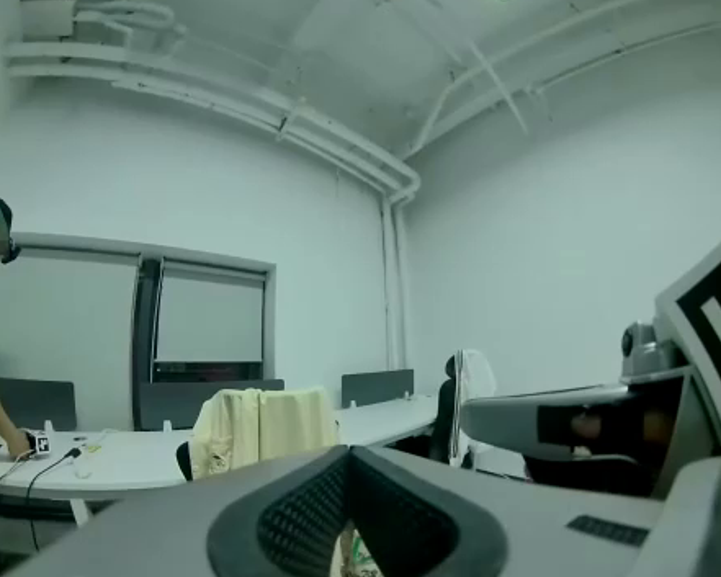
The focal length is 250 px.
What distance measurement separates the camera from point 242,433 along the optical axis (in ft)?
1.57

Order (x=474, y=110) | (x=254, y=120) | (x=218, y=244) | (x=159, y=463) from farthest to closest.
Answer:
(x=474, y=110) > (x=254, y=120) > (x=218, y=244) > (x=159, y=463)

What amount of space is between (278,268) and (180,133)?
1215 millimetres

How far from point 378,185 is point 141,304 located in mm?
2186

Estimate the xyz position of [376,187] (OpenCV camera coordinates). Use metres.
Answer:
(0.161, -0.990, 2.368)

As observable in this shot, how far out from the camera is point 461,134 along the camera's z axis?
90.34 inches

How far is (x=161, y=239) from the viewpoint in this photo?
118.4 centimetres

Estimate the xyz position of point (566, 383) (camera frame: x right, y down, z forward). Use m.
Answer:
(1.416, 0.594, 1.328)

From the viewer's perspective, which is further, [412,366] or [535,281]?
[412,366]

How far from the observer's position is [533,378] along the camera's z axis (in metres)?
1.49

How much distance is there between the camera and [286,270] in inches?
65.92

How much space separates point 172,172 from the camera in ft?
4.25

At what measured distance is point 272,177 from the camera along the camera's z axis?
1777 millimetres

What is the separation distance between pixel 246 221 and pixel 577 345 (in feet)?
7.79

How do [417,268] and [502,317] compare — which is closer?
[502,317]

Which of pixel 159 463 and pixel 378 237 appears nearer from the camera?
pixel 159 463

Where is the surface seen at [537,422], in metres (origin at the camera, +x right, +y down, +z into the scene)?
(0.089, 0.063, 0.097)

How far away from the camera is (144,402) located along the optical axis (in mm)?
878

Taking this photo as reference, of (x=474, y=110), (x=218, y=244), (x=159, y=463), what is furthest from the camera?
(x=474, y=110)

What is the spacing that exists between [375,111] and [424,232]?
1.34 meters

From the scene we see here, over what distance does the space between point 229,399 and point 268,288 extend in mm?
1220

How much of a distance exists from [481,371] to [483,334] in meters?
0.59

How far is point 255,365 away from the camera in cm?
155.8
